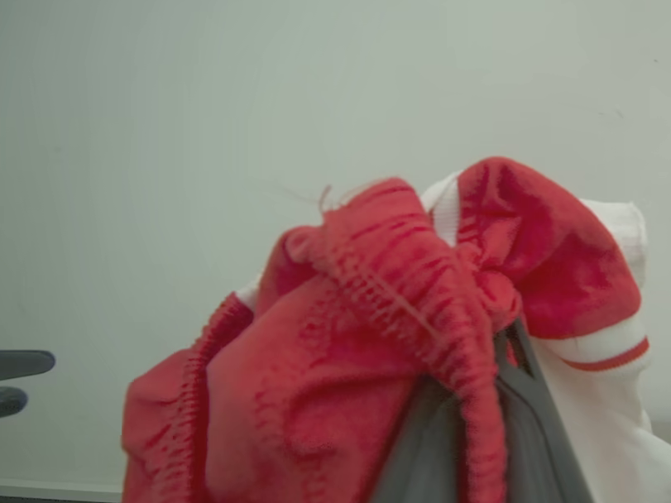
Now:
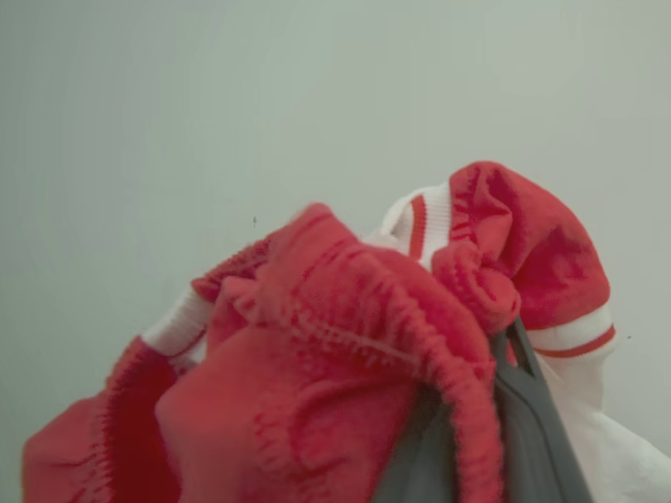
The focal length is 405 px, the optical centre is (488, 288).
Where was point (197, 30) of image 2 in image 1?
[266, 75]
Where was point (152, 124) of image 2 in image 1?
[237, 146]
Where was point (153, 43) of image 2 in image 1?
[235, 86]
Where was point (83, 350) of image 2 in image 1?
[188, 320]
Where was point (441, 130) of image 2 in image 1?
[448, 136]
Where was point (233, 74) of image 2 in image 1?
[294, 106]
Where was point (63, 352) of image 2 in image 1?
[172, 322]
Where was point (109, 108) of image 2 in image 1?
[205, 136]
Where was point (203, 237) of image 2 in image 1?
[277, 228]
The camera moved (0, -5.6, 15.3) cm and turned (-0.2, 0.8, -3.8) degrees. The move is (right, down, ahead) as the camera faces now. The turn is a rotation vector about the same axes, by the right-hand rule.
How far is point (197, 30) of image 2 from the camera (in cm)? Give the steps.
Same point in image 1: (266, 75)
Lens distortion: too large to triangulate
Estimated depth ≈ 39.9 cm
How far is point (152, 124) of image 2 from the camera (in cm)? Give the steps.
Same point in image 1: (237, 146)
Lens distortion: too large to triangulate
Estimated depth ≈ 41.3 cm
